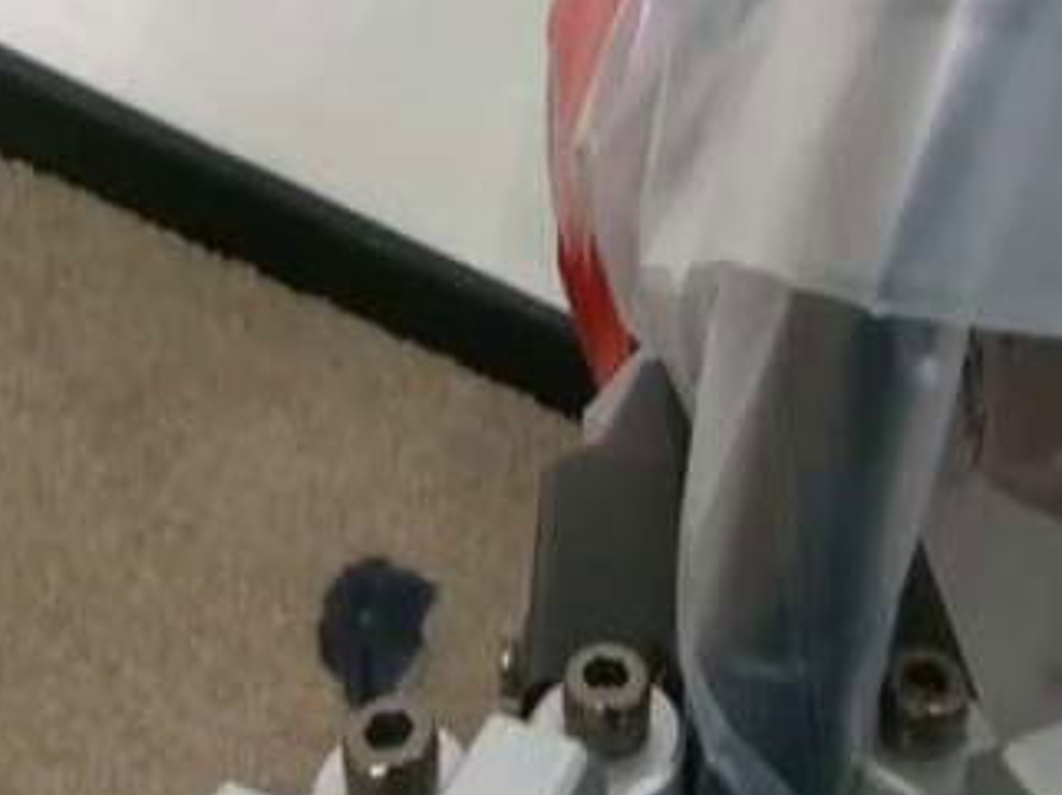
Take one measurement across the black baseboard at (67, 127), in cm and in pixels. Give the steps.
Physical size ≈ 4.5 cm
Opposite edges: (46, 173), (87, 87)
Apparent size = √((87 - 46)² + (173 - 87)²) = 95 px
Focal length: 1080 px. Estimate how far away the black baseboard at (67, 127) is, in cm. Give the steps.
Depth = focal length · physical size / apparent size = 1080 · 4.5 / 95 = 51.2 cm
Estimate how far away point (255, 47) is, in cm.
48.8
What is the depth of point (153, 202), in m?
0.538
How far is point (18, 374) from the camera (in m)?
0.485
